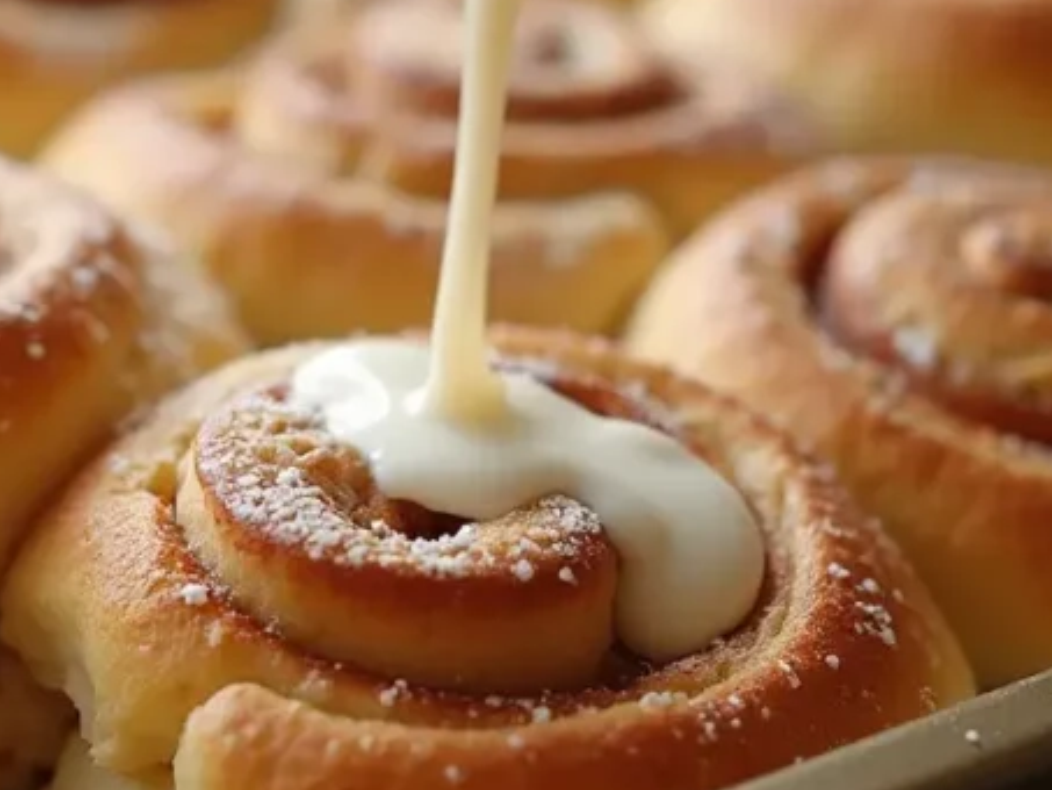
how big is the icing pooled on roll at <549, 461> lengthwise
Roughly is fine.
5 centimetres
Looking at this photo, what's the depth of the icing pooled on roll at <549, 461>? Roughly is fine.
37 centimetres
